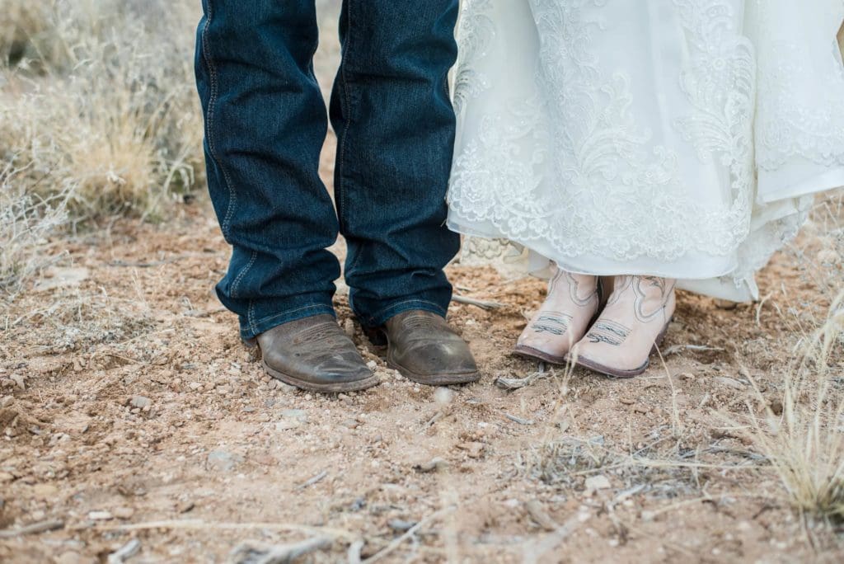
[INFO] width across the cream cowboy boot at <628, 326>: 11 cm
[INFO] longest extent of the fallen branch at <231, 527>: 35 cm
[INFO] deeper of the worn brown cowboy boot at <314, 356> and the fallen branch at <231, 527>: the worn brown cowboy boot
